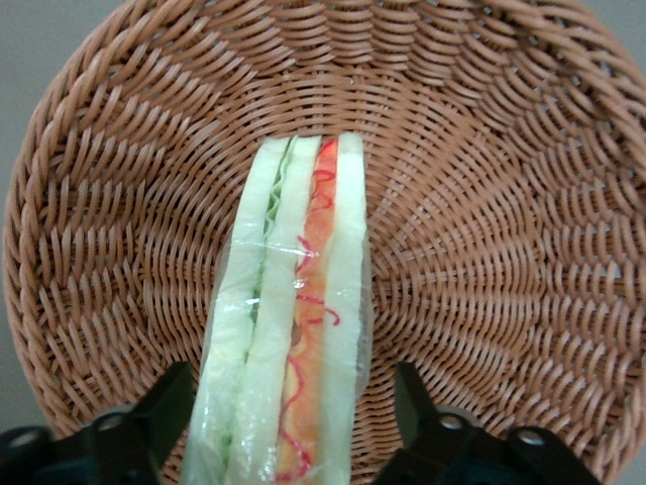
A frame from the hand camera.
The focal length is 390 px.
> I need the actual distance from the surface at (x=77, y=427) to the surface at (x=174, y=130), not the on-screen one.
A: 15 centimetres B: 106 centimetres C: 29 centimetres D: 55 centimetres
A: 15 centimetres
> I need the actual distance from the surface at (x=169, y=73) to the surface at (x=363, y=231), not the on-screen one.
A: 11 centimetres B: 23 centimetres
A: 11 centimetres
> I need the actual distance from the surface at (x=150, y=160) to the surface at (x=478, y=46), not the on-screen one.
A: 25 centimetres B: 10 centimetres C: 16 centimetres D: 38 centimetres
C: 16 centimetres
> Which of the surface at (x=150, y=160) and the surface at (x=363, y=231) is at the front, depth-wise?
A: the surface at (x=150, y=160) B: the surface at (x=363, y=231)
B: the surface at (x=363, y=231)
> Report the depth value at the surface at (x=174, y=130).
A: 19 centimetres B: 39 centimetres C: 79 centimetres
A: 19 centimetres
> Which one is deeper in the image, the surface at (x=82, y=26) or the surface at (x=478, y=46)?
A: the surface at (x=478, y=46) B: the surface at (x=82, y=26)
B: the surface at (x=82, y=26)
